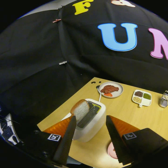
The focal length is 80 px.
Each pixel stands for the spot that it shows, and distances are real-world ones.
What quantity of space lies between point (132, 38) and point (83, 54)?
52.6 centimetres

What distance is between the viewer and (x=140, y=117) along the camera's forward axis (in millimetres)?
320

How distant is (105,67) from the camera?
71.1 cm

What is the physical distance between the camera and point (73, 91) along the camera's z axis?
41.85 inches

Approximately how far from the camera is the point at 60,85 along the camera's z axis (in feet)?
2.989

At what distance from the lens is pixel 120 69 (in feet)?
2.039

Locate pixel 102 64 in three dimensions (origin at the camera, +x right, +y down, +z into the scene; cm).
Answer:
(18.0, -22.1, 71.2)

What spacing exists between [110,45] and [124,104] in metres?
0.538

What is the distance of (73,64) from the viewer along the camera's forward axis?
35.98 inches

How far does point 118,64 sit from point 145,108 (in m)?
0.475

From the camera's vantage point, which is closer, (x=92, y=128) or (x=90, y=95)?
(x=92, y=128)

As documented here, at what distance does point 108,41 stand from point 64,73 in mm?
643

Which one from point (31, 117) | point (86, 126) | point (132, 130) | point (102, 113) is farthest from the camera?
point (31, 117)

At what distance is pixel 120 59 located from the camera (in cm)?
56.7

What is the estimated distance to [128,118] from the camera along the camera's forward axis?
0.351m

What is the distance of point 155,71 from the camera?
0.404 meters

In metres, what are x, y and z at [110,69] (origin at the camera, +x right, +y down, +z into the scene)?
(0.247, -0.166, 0.693)

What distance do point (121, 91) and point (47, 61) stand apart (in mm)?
784

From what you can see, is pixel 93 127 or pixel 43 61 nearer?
pixel 93 127

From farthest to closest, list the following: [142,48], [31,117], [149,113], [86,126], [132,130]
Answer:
[31,117]
[142,48]
[149,113]
[86,126]
[132,130]

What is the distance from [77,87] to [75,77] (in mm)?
167

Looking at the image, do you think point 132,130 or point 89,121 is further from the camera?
point 89,121

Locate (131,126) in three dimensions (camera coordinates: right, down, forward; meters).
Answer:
(0.070, 0.074, 0.083)
